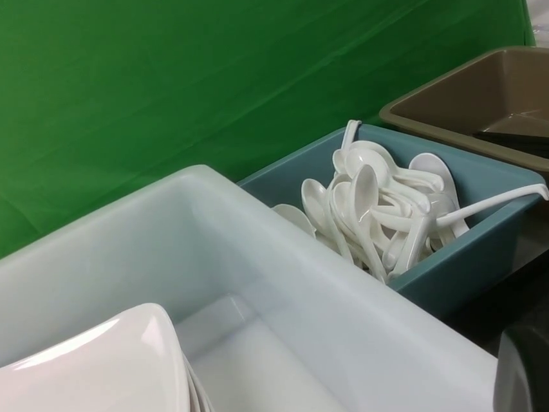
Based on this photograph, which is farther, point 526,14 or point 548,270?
point 526,14

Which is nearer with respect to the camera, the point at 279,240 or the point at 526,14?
the point at 279,240

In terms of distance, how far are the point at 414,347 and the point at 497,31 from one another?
0.648 meters

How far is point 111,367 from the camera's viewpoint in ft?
1.713

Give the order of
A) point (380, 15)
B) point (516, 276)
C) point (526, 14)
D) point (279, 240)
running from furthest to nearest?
point (526, 14) > point (380, 15) > point (516, 276) > point (279, 240)

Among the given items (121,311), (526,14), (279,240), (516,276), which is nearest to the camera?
(279,240)

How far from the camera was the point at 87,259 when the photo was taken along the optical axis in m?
0.572

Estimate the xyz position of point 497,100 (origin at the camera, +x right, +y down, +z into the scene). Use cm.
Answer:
(30.7, -14.6, 78.8)

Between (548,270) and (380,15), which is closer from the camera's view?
(548,270)

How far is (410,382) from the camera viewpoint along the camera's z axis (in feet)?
1.076

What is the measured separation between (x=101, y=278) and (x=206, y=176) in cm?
14.3

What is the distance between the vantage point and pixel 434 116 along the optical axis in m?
0.749

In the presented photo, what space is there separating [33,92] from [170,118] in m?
0.131

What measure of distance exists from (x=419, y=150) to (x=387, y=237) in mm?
128

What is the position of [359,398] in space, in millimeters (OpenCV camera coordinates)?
(62, 140, 417)

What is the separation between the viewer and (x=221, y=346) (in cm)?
56.9

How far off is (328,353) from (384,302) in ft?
0.391

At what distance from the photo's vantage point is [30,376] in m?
0.540

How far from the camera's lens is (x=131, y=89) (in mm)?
593

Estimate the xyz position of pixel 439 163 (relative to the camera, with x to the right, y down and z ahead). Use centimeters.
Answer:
(16.7, -4.3, 57.9)

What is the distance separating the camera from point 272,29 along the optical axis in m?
0.645

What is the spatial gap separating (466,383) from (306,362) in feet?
0.783

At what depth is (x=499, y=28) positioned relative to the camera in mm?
813
